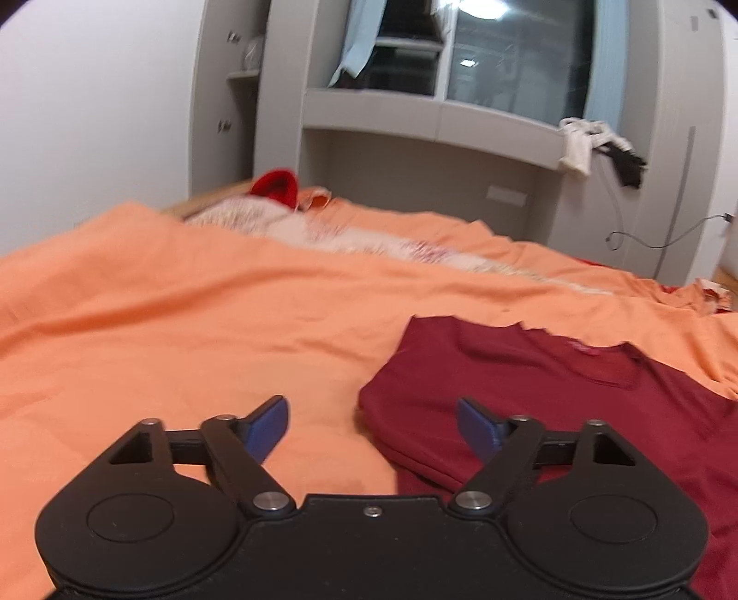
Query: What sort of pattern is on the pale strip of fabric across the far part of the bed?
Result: Reddish blotchy markings on a pale background
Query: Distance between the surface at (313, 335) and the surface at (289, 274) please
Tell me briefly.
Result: Around 12.4 cm, point to point.
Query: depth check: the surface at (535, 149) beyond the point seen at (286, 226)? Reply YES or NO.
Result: YES
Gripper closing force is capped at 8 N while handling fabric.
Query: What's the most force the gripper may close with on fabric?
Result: 8 N
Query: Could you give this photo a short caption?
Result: Dark red shirt on an orange bedspread
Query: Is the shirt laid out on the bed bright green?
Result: No, it's dark red.
